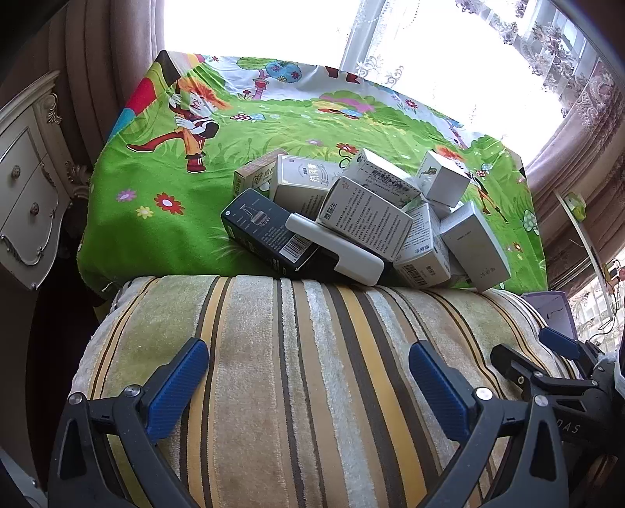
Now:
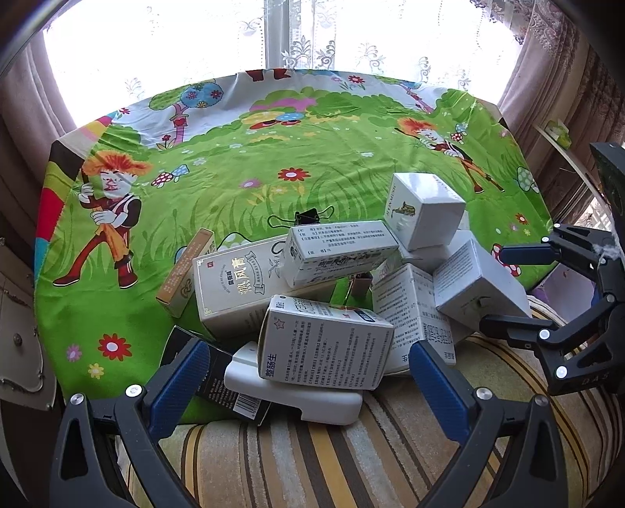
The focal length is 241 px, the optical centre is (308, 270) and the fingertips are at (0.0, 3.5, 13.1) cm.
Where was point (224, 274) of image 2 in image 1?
[301, 168]
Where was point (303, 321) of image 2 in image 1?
[360, 189]
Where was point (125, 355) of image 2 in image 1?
[177, 212]
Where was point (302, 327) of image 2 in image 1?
[359, 193]
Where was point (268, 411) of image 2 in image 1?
[310, 258]
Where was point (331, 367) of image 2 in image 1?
[368, 228]
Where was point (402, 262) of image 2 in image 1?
[421, 202]
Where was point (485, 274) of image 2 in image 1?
[476, 215]
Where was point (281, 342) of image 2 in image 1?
[342, 198]
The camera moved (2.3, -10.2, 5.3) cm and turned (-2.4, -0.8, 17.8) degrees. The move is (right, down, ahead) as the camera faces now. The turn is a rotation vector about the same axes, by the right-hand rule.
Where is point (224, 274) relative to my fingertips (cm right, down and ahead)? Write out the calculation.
Match in image 1: (301, 168)
Lens distortion: small
Corrected for the turn = (301, 168) rotated by (2.4, 0.8, -17.8) degrees = (271, 163)
Disparity in y = 163 - 274 = -111 px
Pixels from centre = 163 - 270 = -107 px
Depth = (focal length * move down - pixels from centre * move ahead) / disparity = (241 * (-10.2) - (-107) * 5.3) / (-111) = (-2458.2 - (-567.1)) / (-111) = -1891.1 / (-111) = 17.0 cm
Right of the camera ~ -6.2 cm
Down from the camera ~ 0.3 cm
Offset = (right, down, depth) - fingertips = (-6.2, 0.3, 17.0) - (0.0, 3.5, 13.1) = (-6.2, -3.2, 3.9) cm
Would the fingertips close on that exact spot? no
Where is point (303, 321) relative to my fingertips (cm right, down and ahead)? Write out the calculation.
Match in image 1: (360, 189)
Lens distortion: small
Corrected for the turn = (360, 189) rotated by (2.4, 0.8, -17.8) degrees = (335, 165)
Disparity in y = 165 - 321 = -156 px
Pixels from centre = 165 - 270 = -105 px
Depth = (focal length * move down - pixels from centre * move ahead) / disparity = (241 * (-10.2) - (-105) * 5.3) / (-156) = (-2458.2 - (-556.5)) / (-156) = -1901.7 / (-156) = 12.2 cm
Right of the camera = (x - centre x) * depth / focal length = (303 - 308) * 12.2 / 241 = -0.3 cm
Down from the camera = (y - centre y) * depth / focal length = (321 - 270) * 12.2 / 241 = 2.6 cm
Offset = (right, down, depth) - fingertips = (-0.3, 2.6, 12.2) - (0.0, 3.5, 13.1) = (-0.3, -0.9, -0.9) cm
Would the fingertips close on that exact spot? maybe
